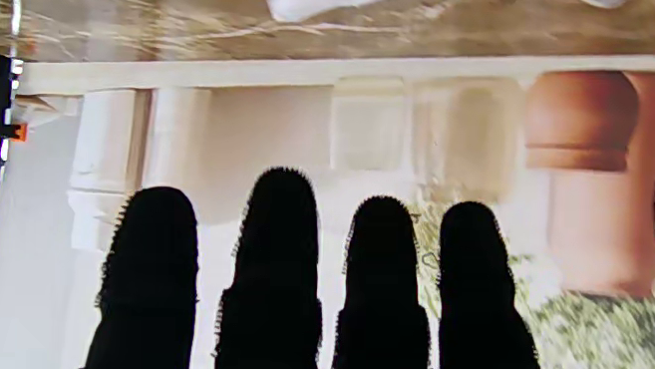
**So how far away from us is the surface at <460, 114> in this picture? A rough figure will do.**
About 42 cm.

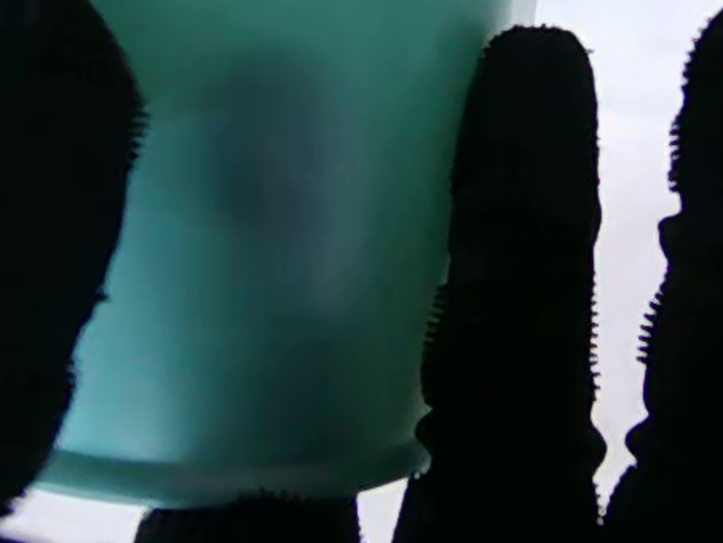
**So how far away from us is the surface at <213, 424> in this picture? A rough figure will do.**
About 11 cm.

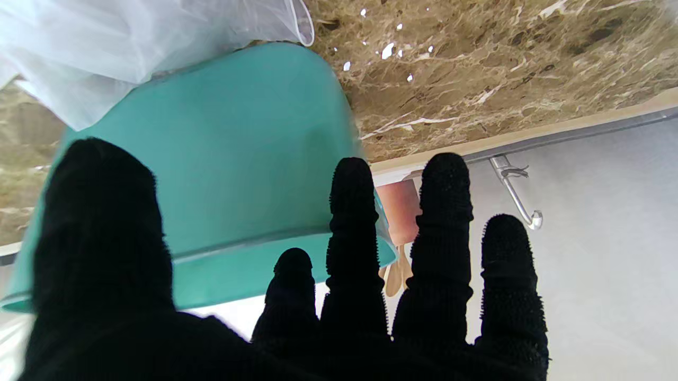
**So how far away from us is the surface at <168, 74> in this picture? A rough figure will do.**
About 21 cm.

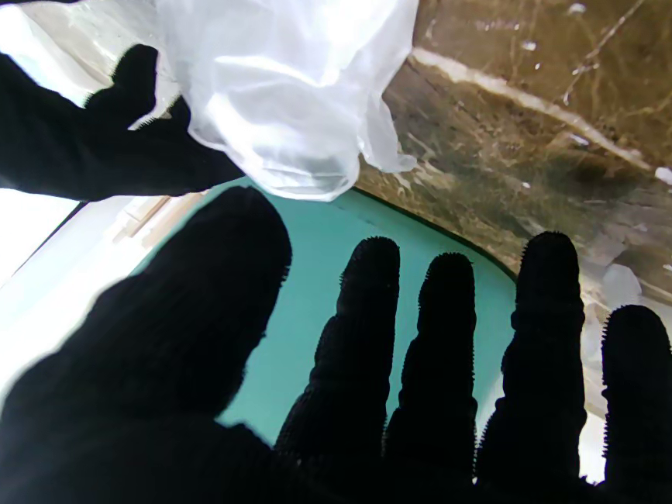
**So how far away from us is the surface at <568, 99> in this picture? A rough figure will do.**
About 9 cm.

